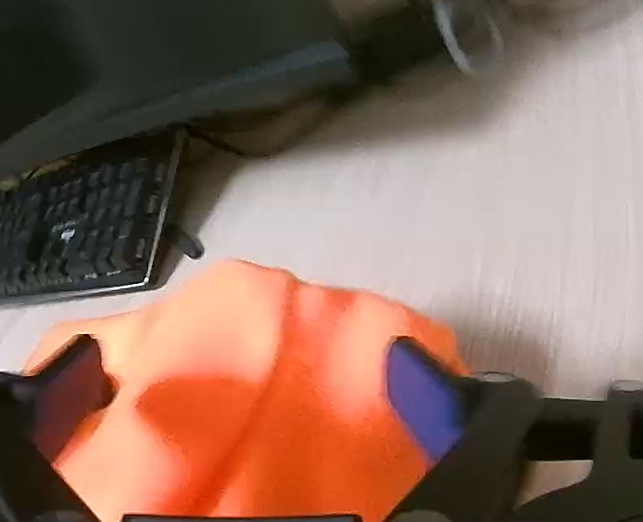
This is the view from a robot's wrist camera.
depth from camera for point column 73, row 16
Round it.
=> 30 cm
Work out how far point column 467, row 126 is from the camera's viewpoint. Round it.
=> 34 cm
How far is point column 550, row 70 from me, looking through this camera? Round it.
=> 33 cm
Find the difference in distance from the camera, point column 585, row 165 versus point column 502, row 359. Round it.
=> 4 cm
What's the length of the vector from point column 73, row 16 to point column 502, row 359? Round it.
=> 28 cm
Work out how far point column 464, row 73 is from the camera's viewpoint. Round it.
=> 37 cm
